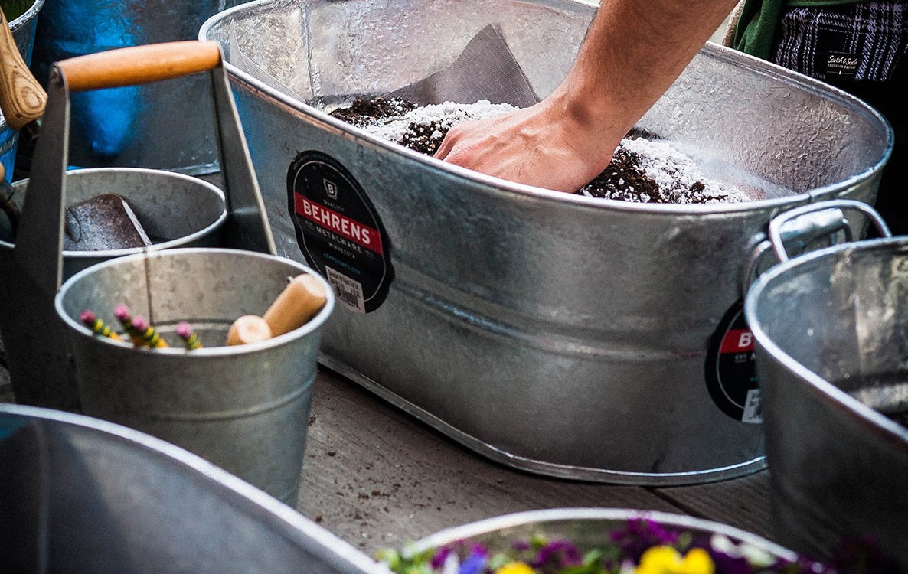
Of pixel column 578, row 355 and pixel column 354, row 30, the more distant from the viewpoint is pixel column 354, row 30.
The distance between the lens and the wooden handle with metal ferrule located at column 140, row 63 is 3.8ft.
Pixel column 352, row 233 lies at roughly 4.5ft from the camera.
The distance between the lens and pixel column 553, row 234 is 4.0ft.
